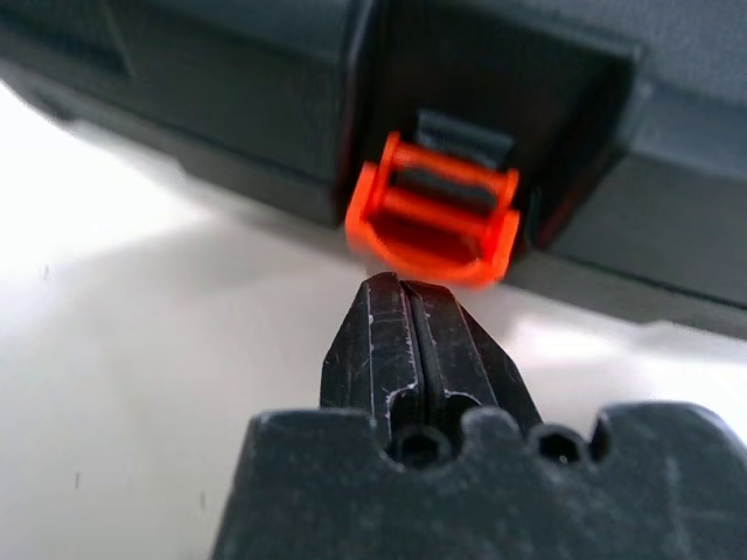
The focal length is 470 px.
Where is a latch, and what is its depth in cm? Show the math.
Location: (433, 214)
Endpoints: (353, 189), (514, 239)
Apparent size = √((514 - 353)² + (239 - 189)²) = 169 px
Actual size ≈ 2.8 cm
Depth = focal length × actual size / apparent size = 470 × 2.8 / 169 = 7.8 cm
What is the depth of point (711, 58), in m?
0.06
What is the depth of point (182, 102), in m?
0.07
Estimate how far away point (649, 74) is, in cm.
5.8
